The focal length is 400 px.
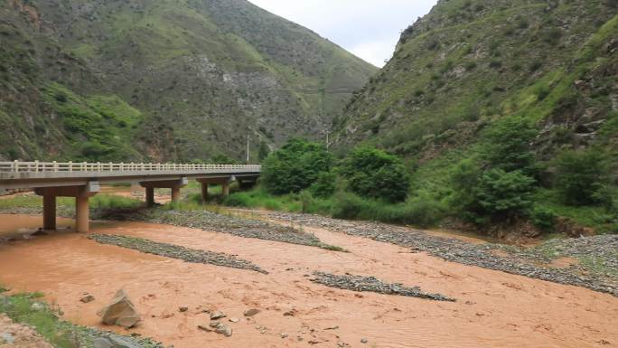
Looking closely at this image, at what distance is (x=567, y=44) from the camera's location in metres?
55.5

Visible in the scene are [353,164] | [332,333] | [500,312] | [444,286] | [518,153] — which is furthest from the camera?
[353,164]

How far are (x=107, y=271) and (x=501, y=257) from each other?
2076 centimetres

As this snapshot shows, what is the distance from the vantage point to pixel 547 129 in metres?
37.6

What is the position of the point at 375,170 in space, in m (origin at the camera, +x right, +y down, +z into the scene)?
(7.19, -0.39, 43.75)

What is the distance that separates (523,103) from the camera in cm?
4712

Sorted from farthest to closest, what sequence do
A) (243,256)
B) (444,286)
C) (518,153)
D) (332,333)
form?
(518,153)
(243,256)
(444,286)
(332,333)

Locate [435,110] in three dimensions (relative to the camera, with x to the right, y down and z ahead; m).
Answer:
(19.91, -9.92, 63.41)

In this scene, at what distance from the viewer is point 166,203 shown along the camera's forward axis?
43.4 meters

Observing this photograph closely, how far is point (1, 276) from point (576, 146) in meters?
39.1

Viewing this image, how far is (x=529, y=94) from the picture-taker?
161 feet

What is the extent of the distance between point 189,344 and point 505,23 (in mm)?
77384

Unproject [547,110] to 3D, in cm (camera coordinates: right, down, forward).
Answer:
(2375, -631, 4034)

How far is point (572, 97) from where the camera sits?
1455 inches

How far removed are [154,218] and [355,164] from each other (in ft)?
73.4

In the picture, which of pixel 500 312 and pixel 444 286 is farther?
pixel 444 286

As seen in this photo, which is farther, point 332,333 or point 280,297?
point 280,297

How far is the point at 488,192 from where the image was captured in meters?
31.6

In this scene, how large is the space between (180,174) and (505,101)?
41.4 metres

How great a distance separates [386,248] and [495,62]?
162 ft

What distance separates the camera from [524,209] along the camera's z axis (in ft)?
97.3

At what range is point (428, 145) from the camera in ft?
175

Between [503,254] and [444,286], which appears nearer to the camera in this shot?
[444,286]
